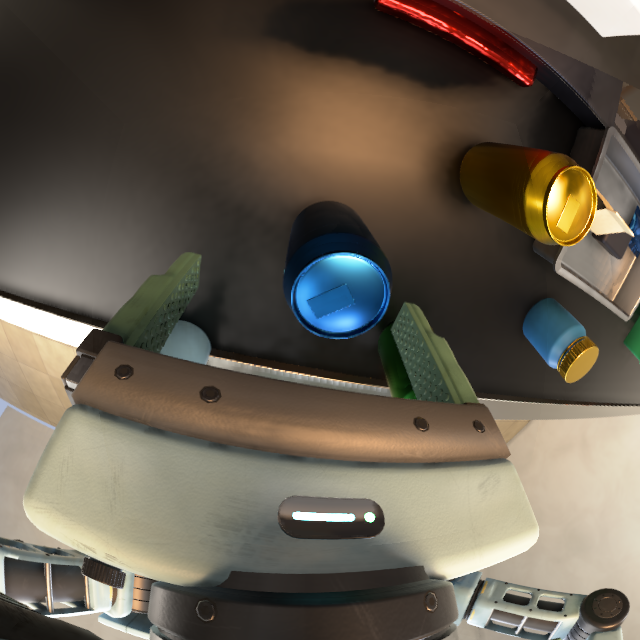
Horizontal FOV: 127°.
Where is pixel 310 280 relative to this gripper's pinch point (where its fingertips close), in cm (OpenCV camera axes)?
(0.4, -0.7, 0.1)

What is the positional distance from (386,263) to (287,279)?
56 millimetres

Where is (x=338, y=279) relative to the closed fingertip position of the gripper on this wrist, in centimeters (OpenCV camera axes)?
(1.9, -0.8, 0.1)

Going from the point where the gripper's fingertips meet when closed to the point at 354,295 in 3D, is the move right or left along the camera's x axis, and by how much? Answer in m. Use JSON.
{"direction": "right", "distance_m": 0.028}

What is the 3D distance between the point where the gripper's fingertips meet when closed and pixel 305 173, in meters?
0.13

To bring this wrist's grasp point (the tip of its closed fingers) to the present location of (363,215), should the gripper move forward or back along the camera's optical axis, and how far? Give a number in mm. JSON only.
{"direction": "forward", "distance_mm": 95}

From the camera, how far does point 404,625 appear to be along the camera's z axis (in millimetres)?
22

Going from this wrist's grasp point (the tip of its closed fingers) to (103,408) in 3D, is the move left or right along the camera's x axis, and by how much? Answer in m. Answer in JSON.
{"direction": "left", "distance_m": 0.034}

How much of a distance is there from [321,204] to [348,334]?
0.11 meters

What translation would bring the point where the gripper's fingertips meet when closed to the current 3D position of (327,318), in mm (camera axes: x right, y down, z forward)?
(13, 13, 15)

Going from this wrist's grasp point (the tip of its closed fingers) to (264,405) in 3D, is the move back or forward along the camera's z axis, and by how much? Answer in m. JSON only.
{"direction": "back", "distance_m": 0.093}

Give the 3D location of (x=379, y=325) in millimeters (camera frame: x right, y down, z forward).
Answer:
(66, 6, 317)

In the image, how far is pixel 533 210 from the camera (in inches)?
5.35

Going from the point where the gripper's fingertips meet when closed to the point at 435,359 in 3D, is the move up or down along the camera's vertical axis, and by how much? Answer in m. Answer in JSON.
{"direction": "down", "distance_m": 0.031}

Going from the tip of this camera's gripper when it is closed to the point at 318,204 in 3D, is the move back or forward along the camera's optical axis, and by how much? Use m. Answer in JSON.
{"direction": "forward", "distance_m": 0.067}

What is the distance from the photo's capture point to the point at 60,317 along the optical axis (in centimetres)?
27.2

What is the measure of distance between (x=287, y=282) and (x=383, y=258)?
55 mm

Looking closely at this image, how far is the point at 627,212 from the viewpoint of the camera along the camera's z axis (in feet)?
0.73

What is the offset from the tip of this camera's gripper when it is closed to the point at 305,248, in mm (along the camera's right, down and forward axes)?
(1, -24, 1)

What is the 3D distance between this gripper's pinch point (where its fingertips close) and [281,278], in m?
0.13
